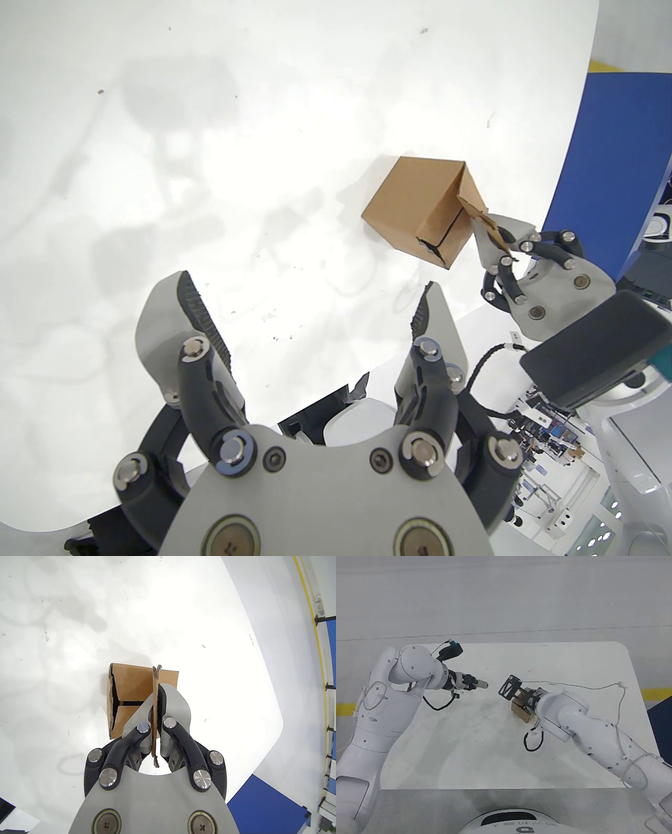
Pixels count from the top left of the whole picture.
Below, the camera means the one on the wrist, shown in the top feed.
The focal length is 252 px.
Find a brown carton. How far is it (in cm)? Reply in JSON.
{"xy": [416, 212], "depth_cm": 23.6}
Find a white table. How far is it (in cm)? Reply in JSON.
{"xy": [210, 132], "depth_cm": 18.3}
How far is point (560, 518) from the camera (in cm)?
439.1
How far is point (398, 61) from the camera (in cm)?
22.9
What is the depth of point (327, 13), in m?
0.184
